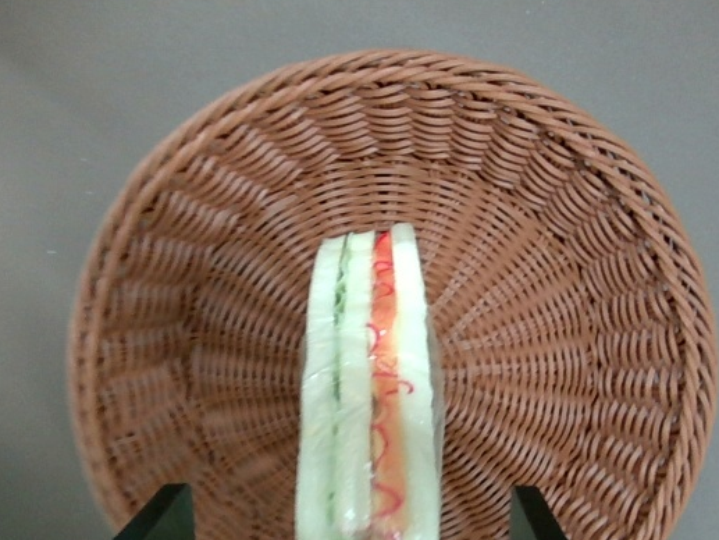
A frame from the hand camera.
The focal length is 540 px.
Before approaching the sandwich, the arm must first move 0.2 centimetres to the right and 1.2 centimetres up.
Measured along the approach axis, the fingertips are short of the sandwich by 3.1 centimetres.
The distance from the camera to the round reddish-brown basket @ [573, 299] is 27.7 centimetres.
